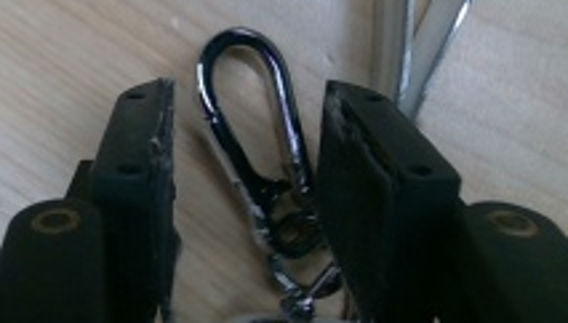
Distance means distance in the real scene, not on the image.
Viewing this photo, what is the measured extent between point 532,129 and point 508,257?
0.072 m

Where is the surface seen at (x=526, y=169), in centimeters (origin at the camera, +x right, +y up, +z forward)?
(5.1, -0.1, 13.4)

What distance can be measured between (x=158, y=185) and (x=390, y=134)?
33mm

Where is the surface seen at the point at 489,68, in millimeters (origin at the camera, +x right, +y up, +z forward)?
(43, 20, 130)

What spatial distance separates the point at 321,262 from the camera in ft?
0.387

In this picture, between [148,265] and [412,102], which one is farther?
[412,102]

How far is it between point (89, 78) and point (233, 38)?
0.100 ft

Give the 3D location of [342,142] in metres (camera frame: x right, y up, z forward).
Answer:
(0.008, 0.003, 0.090)

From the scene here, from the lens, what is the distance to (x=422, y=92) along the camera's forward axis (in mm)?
127

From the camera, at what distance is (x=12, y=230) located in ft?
0.213

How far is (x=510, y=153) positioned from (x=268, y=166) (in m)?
0.053

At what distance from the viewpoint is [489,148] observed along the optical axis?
0.431 feet

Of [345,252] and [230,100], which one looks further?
[230,100]

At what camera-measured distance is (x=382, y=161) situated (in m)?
0.080

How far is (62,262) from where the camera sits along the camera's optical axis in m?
0.062

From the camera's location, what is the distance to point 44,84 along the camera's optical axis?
4.36 inches

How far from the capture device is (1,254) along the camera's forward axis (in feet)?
0.201

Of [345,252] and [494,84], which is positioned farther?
[494,84]

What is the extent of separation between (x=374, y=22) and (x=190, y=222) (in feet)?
0.186

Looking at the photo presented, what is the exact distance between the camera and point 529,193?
134 millimetres

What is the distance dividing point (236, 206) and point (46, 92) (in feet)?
0.148

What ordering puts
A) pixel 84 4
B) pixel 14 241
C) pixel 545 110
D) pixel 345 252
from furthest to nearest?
pixel 545 110, pixel 84 4, pixel 345 252, pixel 14 241

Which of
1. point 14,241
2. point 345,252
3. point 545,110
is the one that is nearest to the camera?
point 14,241
